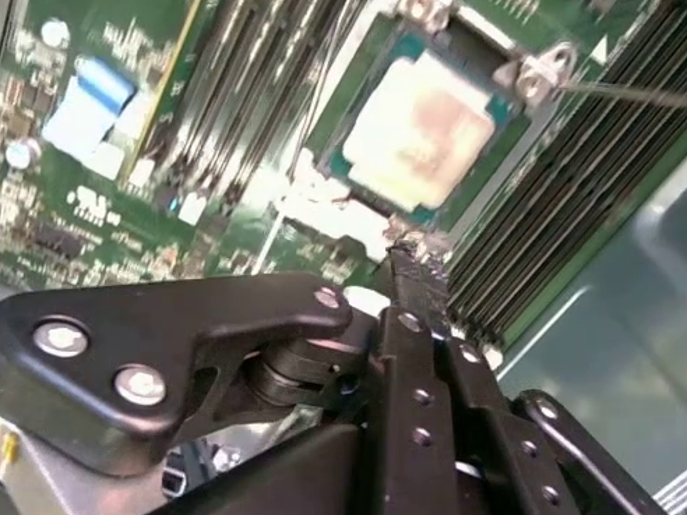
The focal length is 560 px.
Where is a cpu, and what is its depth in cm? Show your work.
Position in the image: (419, 127)
Opposite edges: (378, 194), (459, 75)
Size in pixels = sqrt((459 - 378)**2 + (194 - 75)**2) = 144 px
Physical size ~ 4.8 cm
Distance from the camera = focal length * physical size / size in pixels = 560 * 4.8 / 144 = 18.7 cm
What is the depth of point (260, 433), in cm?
30.1
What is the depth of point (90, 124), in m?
0.193
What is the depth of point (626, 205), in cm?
21.5
